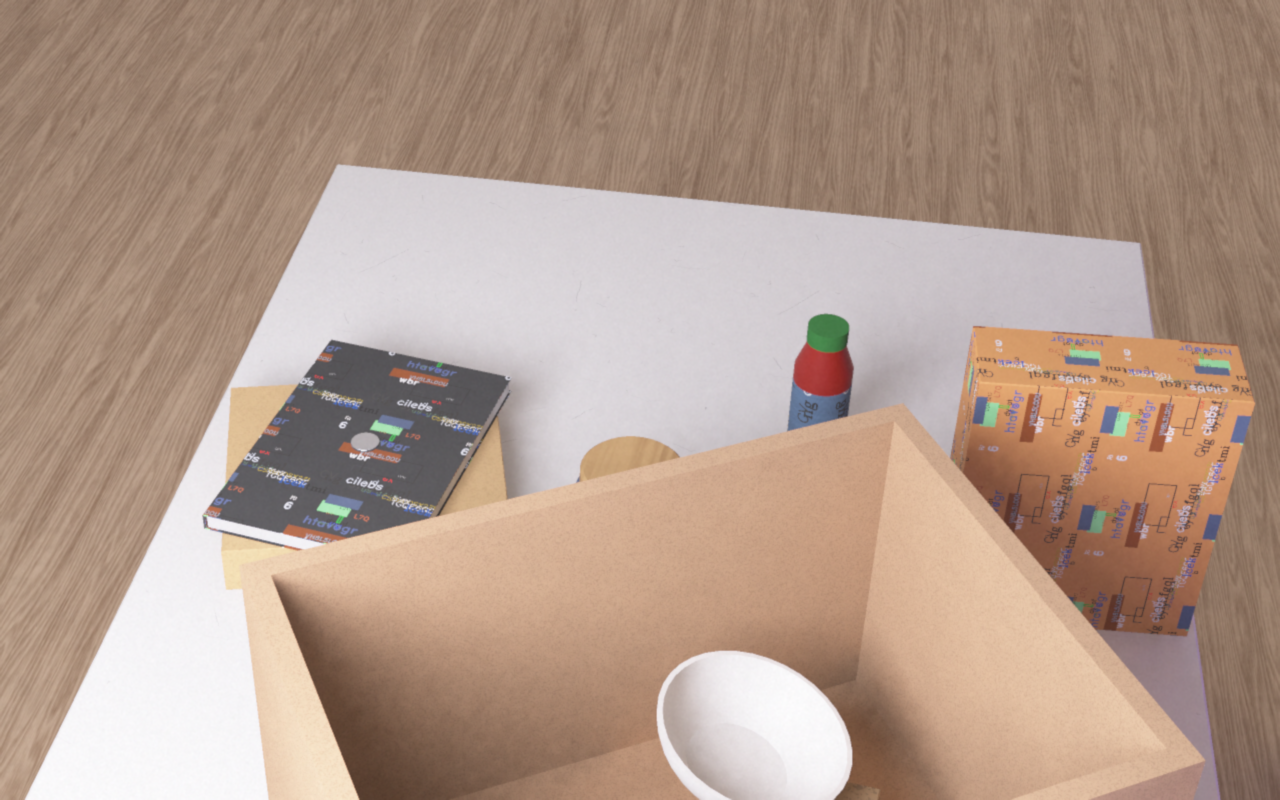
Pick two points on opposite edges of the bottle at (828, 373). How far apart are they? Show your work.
Actual size ≈ 4.2 cm
Edge pixels: (794, 370), (852, 376)
Size in pixels = sqrt((852 - 794)^2 + (376 - 370)^2) = 58 px
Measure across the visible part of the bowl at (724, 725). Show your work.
Actual size ≈ 10.9 cm
Edge pixels: (658, 725), (844, 725)
Size in pixels = 844 - 658 = 186 px
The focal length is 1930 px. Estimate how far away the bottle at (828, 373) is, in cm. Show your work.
Distance from the camera = focal length * actual size / size in pixels = 1930 * 4.2 / 58 = 139.8 cm
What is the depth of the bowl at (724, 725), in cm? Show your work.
Distance from the camera = focal length * actual size / size in pixels = 1930 * 10.9 / 186 = 113.1 cm
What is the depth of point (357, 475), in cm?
134.4
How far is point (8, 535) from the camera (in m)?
2.280
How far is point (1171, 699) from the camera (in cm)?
127.0
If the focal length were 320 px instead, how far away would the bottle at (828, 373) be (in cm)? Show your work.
Distance from the camera = focal length * actual size / size in pixels = 320 * 4.2 / 58 = 23.2 cm
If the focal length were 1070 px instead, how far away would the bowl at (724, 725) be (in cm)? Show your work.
Distance from the camera = focal length * actual size / size in pixels = 1070 * 10.9 / 186 = 62.7 cm
